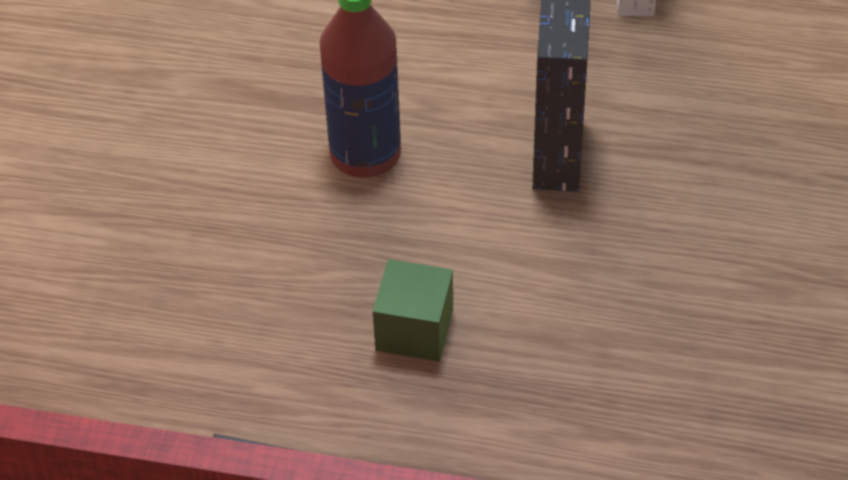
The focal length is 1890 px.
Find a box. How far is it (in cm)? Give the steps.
Location: (560, 94)
Edges: (536, 93), (584, 96)
Size in pixels = sqrt((584 - 536)^2 + (96 - 93)^2) = 48 px
Physical size ≈ 4.3 cm
Depth = focal length * physical size / size in pixels = 1890 * 4.3 / 48 = 169.3 cm
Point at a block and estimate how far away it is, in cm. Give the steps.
Location: (413, 310)
Edges: (405, 355), (420, 264)
Size in pixels = sqrt((420 - 405)^2 + (355 - 264)^2) = 92 px
Physical size ≈ 8.2 cm
Depth = focal length * physical size / size in pixels = 1890 * 8.2 / 92 = 168.5 cm
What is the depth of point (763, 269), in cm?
171.3
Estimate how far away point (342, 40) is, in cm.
166.9
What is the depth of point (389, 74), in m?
1.702
